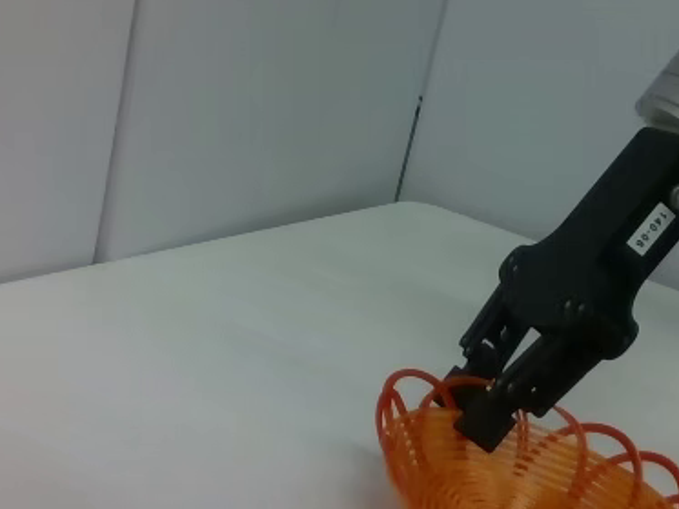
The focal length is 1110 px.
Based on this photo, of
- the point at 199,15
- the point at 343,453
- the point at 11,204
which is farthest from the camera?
the point at 199,15

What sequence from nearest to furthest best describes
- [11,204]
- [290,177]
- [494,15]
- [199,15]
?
[11,204], [199,15], [290,177], [494,15]

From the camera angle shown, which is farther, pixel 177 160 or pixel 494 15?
pixel 494 15

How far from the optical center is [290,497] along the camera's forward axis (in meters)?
0.434

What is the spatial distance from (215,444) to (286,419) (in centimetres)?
4.6

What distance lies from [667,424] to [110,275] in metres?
0.311

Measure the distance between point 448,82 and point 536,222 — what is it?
13.9 centimetres

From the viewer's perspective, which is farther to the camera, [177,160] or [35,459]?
[177,160]

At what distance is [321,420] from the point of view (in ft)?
1.648

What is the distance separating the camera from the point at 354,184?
0.880 meters

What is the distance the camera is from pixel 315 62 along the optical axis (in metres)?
0.767

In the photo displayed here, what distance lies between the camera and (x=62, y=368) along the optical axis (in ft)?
1.622

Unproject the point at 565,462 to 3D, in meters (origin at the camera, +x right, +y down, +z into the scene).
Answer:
(0.088, 0.082, 0.437)

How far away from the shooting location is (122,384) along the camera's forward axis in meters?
0.492

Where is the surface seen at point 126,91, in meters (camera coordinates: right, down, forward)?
(-0.116, -0.089, 0.605)

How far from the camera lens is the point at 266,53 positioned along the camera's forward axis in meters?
0.711

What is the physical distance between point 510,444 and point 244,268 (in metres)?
0.277

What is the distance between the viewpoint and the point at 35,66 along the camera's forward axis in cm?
54.2

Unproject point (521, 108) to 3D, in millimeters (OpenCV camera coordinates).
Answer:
(148, -120, 904)

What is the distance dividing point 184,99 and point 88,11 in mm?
103

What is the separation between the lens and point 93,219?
62.0cm

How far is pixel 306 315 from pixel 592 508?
0.783 feet
